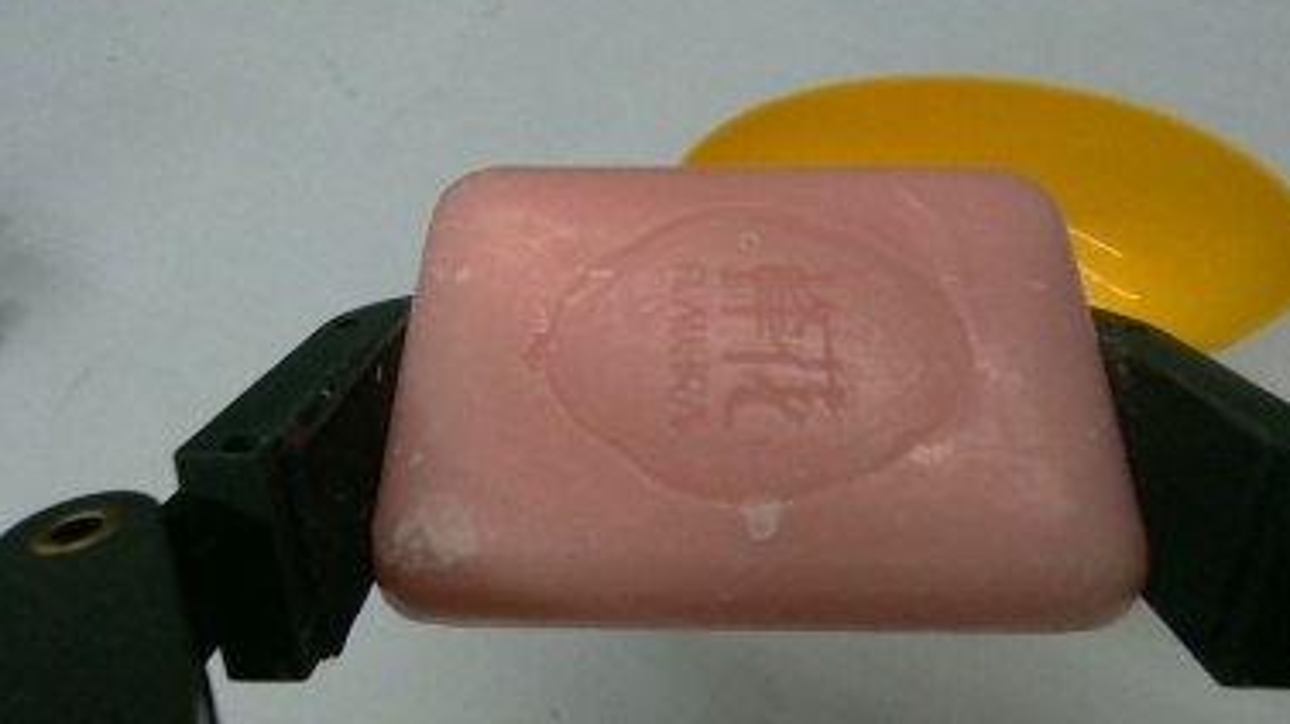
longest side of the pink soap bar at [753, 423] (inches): 3
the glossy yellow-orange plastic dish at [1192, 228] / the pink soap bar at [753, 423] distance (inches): 6
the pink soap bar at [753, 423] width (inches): 2
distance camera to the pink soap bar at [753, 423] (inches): 3
